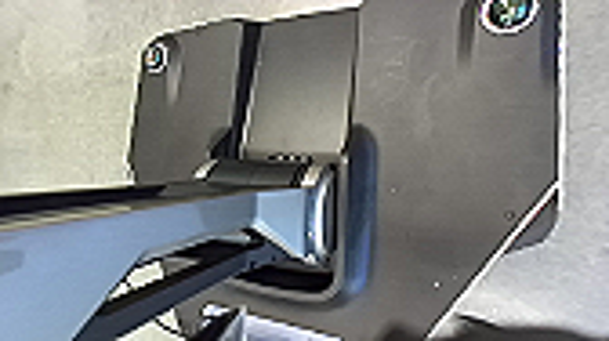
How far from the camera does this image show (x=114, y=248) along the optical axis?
6.38 inches

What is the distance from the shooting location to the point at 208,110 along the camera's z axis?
0.539 metres

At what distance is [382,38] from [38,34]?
4.324 feet

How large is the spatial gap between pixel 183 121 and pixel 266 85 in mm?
156

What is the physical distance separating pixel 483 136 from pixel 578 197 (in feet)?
1.076

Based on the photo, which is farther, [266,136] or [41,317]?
[266,136]

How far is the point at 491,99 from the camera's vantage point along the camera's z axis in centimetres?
37.0

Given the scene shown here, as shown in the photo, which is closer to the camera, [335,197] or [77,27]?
[335,197]

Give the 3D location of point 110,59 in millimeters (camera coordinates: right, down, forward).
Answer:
(-600, -345, 1016)

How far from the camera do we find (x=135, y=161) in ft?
1.957

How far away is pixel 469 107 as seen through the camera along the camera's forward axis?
377 mm

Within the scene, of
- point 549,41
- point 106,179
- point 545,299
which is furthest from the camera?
point 106,179

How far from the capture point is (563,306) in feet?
1.835

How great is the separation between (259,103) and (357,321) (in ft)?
1.167

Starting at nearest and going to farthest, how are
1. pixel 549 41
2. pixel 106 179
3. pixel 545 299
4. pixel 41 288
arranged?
1. pixel 41 288
2. pixel 549 41
3. pixel 545 299
4. pixel 106 179

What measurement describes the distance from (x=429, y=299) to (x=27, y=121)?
1465 mm

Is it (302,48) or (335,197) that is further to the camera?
(302,48)

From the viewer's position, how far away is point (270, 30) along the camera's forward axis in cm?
56.0

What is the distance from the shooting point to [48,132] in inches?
45.38

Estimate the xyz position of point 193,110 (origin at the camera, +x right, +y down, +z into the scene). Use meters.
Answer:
(-0.185, -0.101, 0.552)

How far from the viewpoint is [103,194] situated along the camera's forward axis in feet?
0.851

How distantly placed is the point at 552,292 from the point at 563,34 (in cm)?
44.5

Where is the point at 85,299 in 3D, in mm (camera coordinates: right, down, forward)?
(-102, 60, 153)
